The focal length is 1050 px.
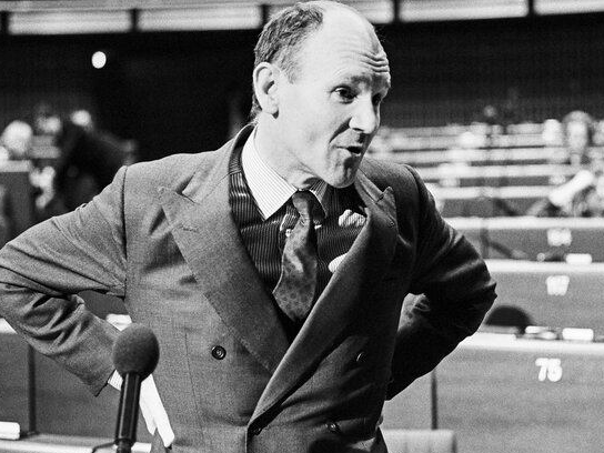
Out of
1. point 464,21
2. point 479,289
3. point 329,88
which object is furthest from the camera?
point 464,21

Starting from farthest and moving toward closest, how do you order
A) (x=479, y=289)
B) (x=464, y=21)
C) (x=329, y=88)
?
(x=464, y=21) → (x=479, y=289) → (x=329, y=88)

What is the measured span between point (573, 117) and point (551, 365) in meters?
6.18

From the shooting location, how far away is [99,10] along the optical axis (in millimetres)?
14726

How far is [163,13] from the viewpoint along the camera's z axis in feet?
48.1

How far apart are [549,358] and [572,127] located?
17.7 feet

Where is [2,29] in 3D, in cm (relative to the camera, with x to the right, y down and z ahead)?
(-417, -275, 1466)

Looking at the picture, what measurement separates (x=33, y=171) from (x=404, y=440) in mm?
8152

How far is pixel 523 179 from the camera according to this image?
9.04 metres

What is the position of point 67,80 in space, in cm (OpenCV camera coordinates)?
(-369, -230, 1651)

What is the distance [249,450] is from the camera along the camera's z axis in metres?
1.39

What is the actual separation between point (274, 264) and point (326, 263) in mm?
74

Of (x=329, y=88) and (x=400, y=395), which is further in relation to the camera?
(x=400, y=395)

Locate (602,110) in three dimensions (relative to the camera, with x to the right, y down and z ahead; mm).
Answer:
(4614, -1783, 15983)

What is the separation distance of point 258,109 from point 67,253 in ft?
1.16

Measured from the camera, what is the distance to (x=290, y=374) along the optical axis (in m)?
1.39

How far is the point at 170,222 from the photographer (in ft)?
4.85

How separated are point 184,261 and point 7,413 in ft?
8.53

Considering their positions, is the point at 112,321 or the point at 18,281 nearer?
the point at 18,281

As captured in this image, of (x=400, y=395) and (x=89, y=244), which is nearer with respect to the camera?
(x=89, y=244)

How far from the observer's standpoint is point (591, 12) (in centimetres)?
1355

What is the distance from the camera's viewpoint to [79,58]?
1648 centimetres

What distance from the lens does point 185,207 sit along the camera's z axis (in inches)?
58.1
